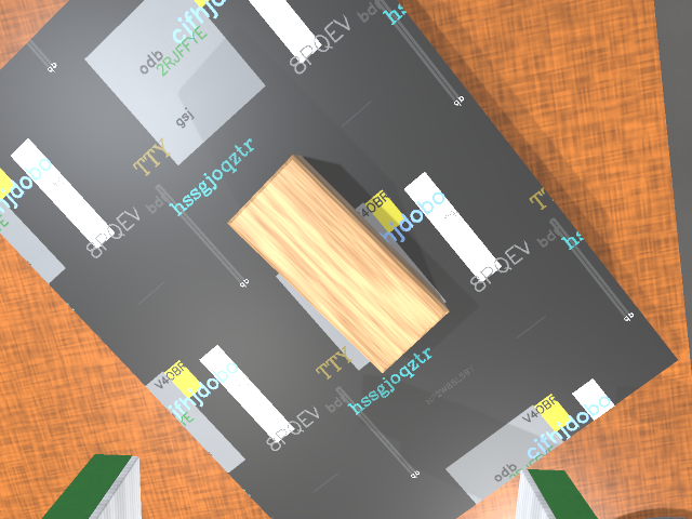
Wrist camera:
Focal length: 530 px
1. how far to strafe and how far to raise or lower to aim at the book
42 mm left; 2 mm up.
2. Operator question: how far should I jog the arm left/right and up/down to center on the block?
1 mm right; 35 mm up.
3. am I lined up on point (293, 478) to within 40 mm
No.
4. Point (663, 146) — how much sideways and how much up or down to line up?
135 mm right; 72 mm up.
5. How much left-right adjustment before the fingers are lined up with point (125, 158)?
76 mm left.
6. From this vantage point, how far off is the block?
170 mm.
